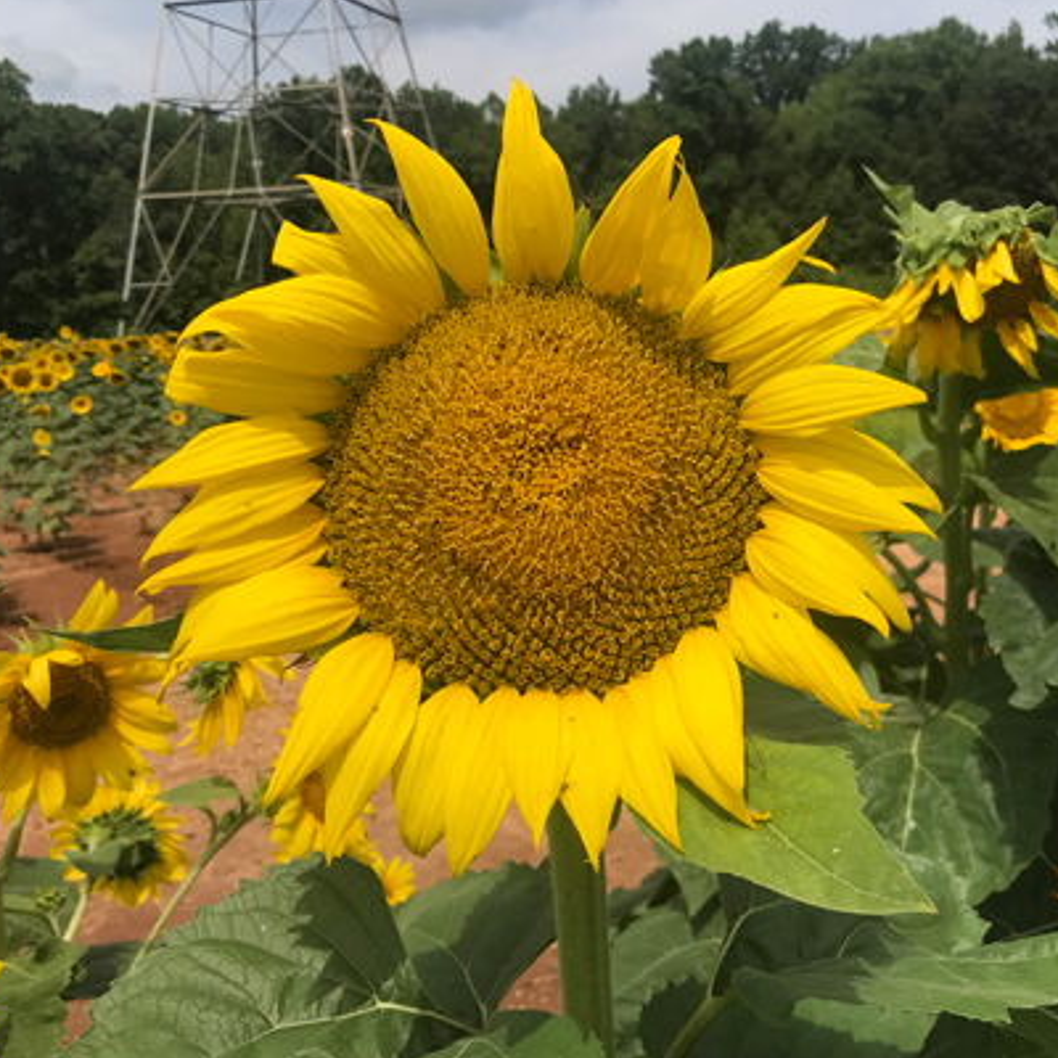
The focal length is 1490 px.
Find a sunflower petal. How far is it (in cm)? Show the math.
Position in the image: (530, 199)
Edges: (517, 80), (538, 281)
Apparent size = √((538 − 517)² + (281 − 80)²) = 202 px
Physical size ≈ 5.9 cm
Depth = focal length × physical size / apparent size = 1490 × 5.9 / 202 = 43.5 cm
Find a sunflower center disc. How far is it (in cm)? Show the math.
Position in the image: (540, 490)
Edges: (329, 527), (757, 458)
Apparent size = √((757 − 329)² + (527 − 458)²) = 434 px
Physical size ≈ 12.8 cm
Depth = focal length × physical size / apparent size = 1490 × 12.8 / 434 = 43.9 cm
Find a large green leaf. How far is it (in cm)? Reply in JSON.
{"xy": [260, 1003], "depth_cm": 48.0}
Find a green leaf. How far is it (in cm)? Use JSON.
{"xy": [961, 977], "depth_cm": 42.1}
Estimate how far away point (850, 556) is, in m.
0.434
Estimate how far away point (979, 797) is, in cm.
70.4
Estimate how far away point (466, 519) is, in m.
0.432
